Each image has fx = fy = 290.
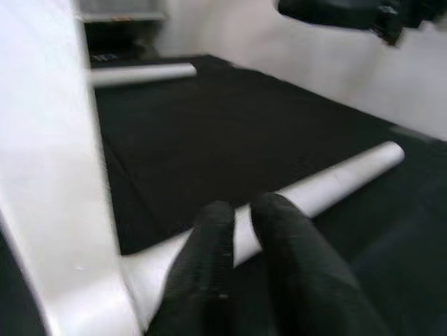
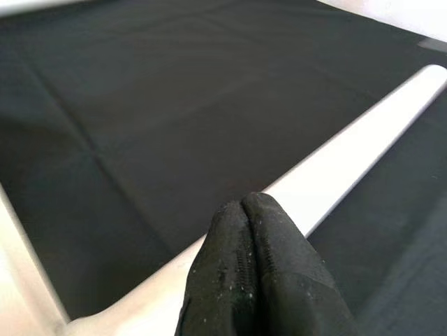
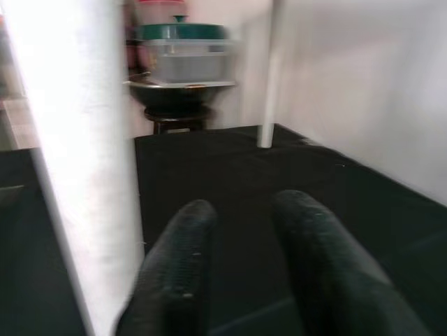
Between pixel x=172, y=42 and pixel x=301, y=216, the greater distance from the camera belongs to pixel x=172, y=42.
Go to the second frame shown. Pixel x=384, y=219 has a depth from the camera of 22 cm.
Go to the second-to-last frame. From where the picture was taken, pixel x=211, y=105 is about 33 cm away.
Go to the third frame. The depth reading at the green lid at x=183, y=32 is 87 cm.
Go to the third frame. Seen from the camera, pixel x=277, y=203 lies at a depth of 9 cm.
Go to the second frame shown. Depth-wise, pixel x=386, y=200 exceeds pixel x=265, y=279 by 17 cm.
